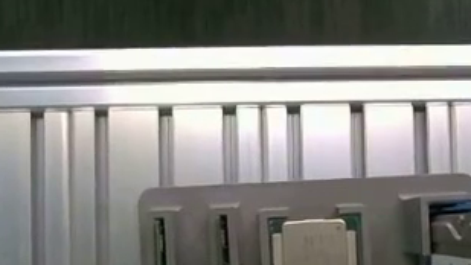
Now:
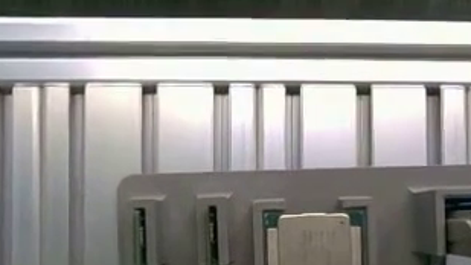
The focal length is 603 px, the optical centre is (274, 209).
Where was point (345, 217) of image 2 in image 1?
[341, 222]
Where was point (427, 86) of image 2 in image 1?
[414, 103]
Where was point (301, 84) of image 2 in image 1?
[300, 104]
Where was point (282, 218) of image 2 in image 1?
[286, 225]
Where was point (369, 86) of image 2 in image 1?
[362, 104]
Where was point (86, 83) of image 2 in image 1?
[108, 107]
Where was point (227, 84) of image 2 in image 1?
[234, 105]
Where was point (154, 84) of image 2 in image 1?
[170, 107]
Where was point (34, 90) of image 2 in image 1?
[63, 114]
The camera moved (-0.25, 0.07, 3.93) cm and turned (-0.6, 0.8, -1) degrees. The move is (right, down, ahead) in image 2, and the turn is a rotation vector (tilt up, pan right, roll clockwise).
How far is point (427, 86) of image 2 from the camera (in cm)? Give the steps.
Same point in image 1: (414, 103)
Lens distortion: small
With the camera's turn undone = (414, 103) rotated by (0.6, -0.8, 1) degrees = (407, 99)
Shift in x = 407 − 427 = -20 px
Pixels from centre = 407 − 274 = 133 px
Depth = (focal length × move right − pixels from centre × move ahead) ÷ shift = (603 × (-0.25) − 133 × 3.93) ÷ (-20) = (-150.75 − 522.69) ÷ (-20) = -673.44 ÷ (-20) = 33.7 cm
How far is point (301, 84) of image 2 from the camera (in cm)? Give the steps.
Same point in image 1: (300, 104)
Lens distortion: small
With the camera's turn undone = (300, 104) rotated by (0.6, -0.8, 1) degrees = (293, 98)
Shift in y = 98 − 84 = 14 px
Pixels from centre = 98 − 209 = -111 px
Depth = (focal length × move down − pixels from centre × move ahead) ÷ shift = (603 × 0.07 − (-111) × 3.93) ÷ 14 = (42.21 − (-436.23)) ÷ 14 = 478.44 ÷ 14 = 34.2 cm
